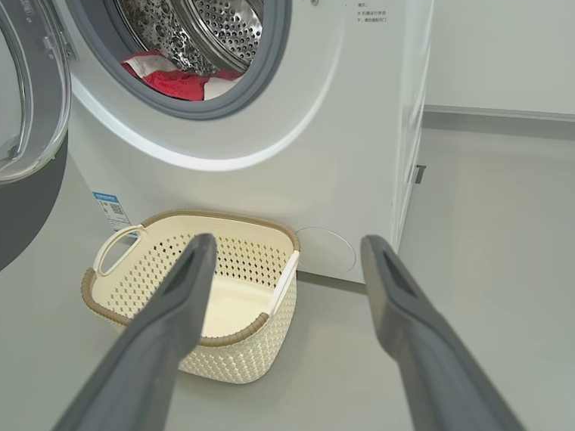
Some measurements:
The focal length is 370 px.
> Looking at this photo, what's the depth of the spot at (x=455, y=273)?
0.640 m.
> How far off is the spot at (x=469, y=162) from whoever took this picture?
0.933 m.
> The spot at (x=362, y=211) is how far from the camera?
0.527 m.
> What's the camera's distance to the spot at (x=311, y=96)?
0.467 m.
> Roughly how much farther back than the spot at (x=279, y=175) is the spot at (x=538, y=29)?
0.288 m.
